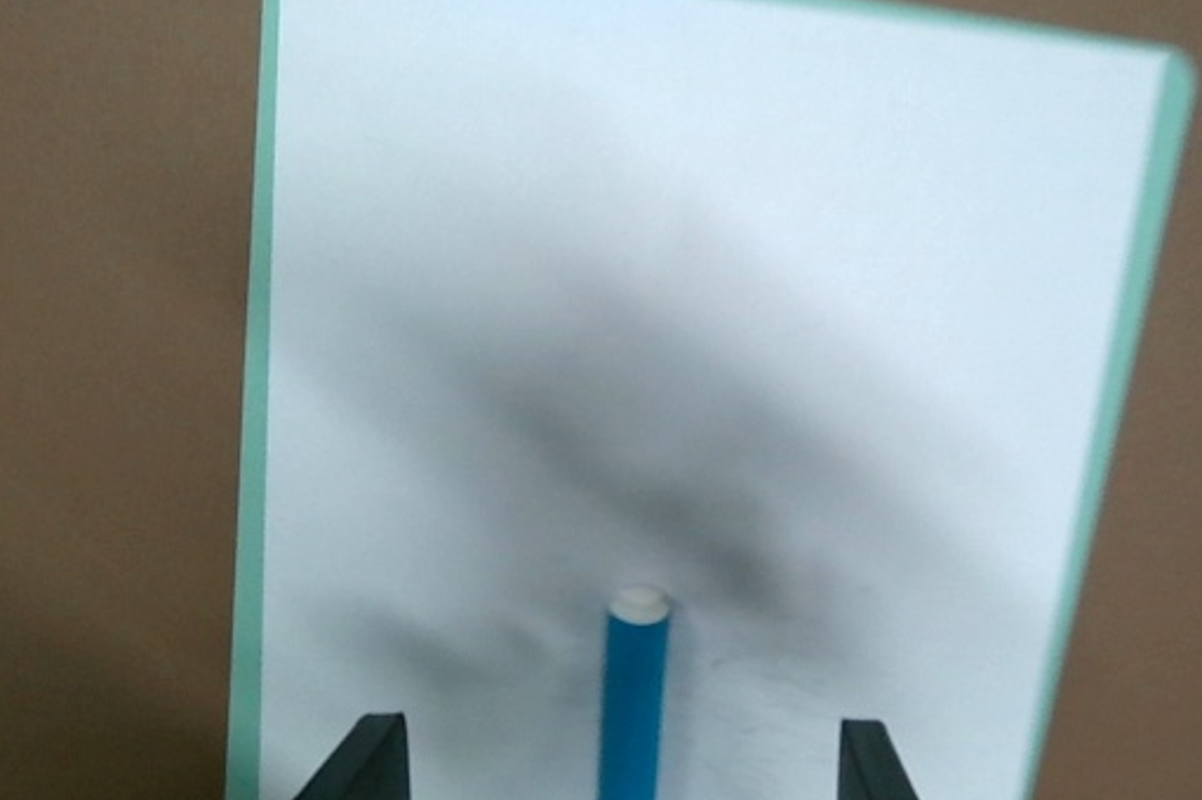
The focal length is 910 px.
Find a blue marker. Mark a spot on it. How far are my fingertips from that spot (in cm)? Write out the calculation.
Where the fingertips would meet: pixel (630, 757), depth ≈ 16.4 cm
Blue marker: pixel (633, 777), depth ≈ 23.9 cm
Forward = object depth - fingertip depth = 23.9 - 16.4 = 7.5 cm
Right of the fingertips ≈ -0.4 cm
Down from the fingertips ≈ 3.3 cm
Total distance = sqrt(forward^2 + right^2 + down^2) = sqrt(7.5^2 + (-0.4)^2 + 3.3^2) = 8.2 cm
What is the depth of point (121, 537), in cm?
23.6
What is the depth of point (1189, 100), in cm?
21.9
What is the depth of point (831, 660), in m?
0.243
